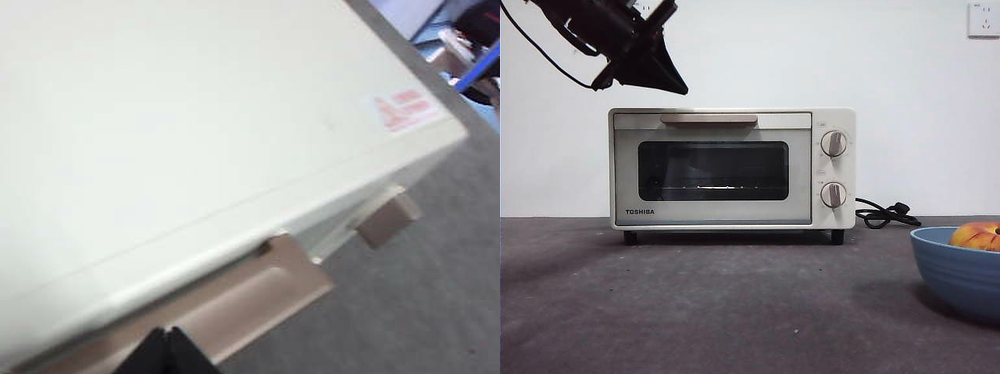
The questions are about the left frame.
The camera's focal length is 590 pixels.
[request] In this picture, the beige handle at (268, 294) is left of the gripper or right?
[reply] right
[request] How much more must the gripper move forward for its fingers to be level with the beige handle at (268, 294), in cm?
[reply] 7.8 centimeters
